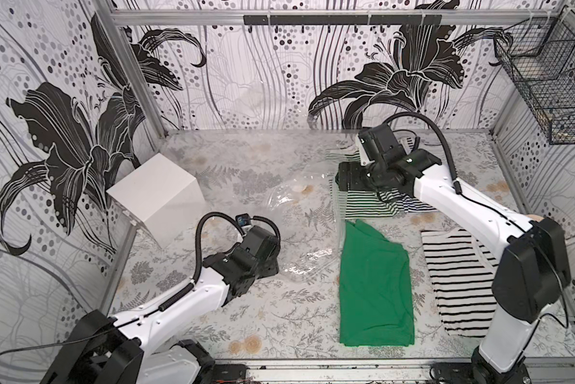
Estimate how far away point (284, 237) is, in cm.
98.3
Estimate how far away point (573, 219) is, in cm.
92.1
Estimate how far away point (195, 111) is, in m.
1.21
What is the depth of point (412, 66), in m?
1.08
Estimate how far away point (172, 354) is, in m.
0.62
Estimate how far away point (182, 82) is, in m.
1.11
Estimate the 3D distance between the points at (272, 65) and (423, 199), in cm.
66.8
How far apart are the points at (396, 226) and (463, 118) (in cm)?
50.5
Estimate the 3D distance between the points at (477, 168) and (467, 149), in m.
0.08
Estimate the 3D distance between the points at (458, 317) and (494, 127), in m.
0.71
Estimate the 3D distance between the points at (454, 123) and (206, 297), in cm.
103.4
